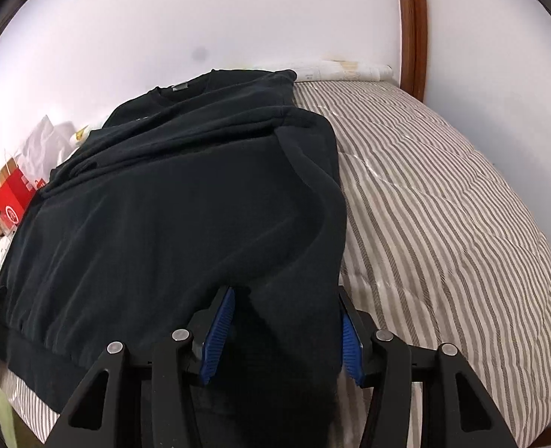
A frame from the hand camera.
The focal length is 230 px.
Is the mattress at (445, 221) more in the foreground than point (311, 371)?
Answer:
No.
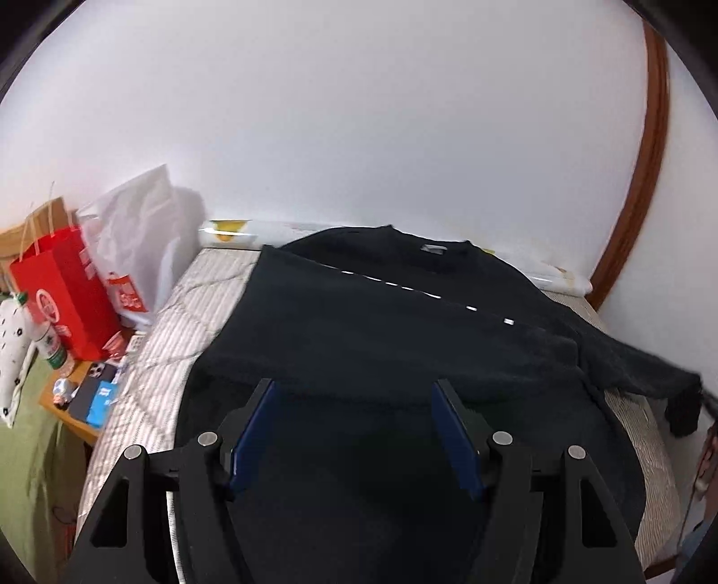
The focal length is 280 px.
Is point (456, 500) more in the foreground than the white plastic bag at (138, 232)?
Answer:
Yes.
